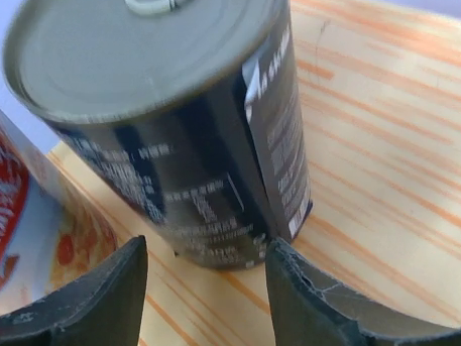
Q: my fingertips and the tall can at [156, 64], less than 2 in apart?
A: no
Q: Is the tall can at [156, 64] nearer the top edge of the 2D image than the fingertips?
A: yes
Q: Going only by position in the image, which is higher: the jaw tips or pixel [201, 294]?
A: the jaw tips
